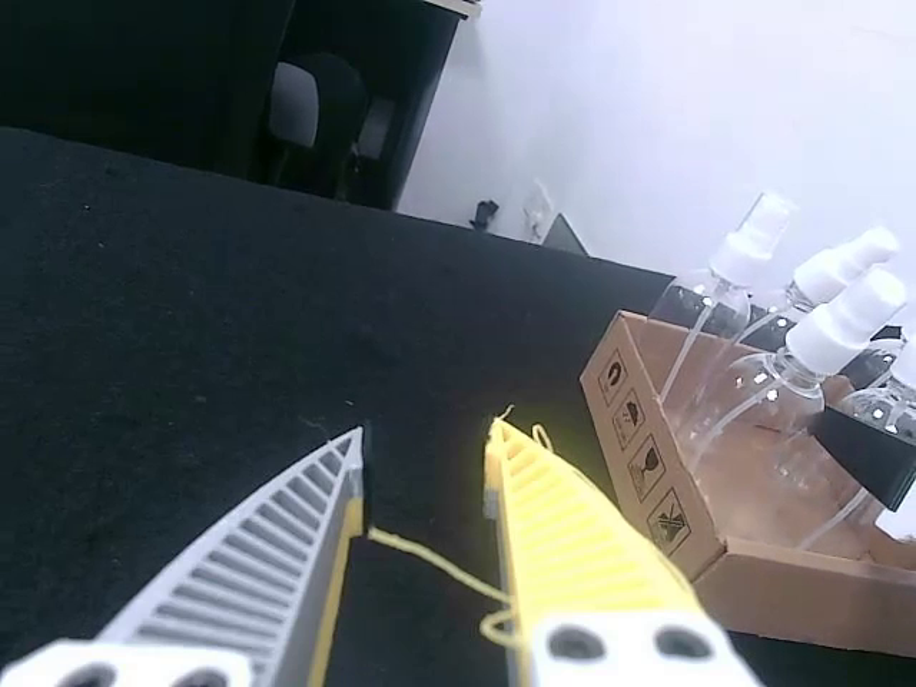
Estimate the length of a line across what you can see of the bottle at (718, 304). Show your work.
Real span ≈ 3.8 cm
Edge pixels: (680, 276), (746, 324)
Span in the image = sqrt((746 - 680)^2 + (324 - 276)^2) = 82 px
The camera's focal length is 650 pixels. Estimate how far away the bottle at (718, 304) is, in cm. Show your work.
Distance = focal length * real span / span in the image = 650 * 3.8 / 82 = 30.1 cm
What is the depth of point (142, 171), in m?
0.39
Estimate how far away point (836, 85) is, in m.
0.85
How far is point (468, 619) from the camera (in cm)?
23.9
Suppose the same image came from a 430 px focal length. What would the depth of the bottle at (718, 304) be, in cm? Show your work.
Distance = focal length * real span / span in the image = 430 * 3.8 / 82 = 19.9 cm
